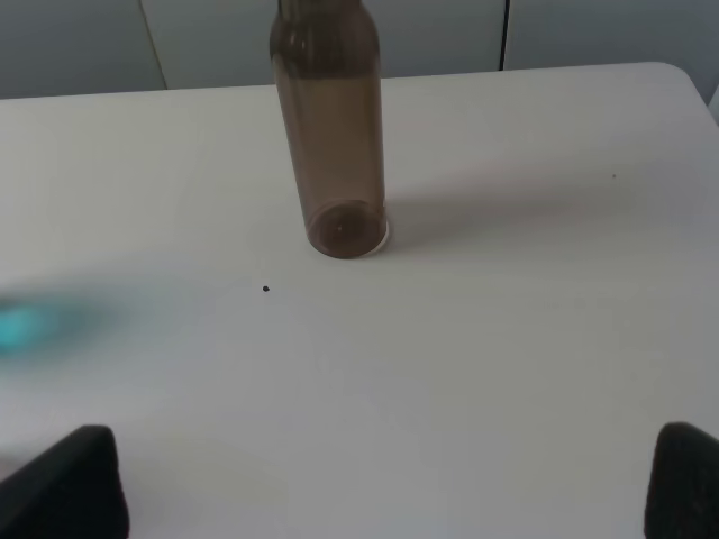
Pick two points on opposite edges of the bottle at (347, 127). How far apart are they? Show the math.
Physical size ≈ 6.0 cm
Endpoints: (286, 131), (381, 126)
Size in the image = √((381 - 286)² + (131 - 126)²) = 95 px
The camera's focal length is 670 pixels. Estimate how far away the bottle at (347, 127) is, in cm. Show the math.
Distance = focal length × physical size / size in the image = 670 × 6.0 / 95 = 42.3 cm
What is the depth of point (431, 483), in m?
0.376
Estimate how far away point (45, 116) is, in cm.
65.1
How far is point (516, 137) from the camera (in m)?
0.570
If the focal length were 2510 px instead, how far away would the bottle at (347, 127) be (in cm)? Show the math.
Distance = focal length × physical size / size in the image = 2510 × 6.0 / 95 = 158.5 cm
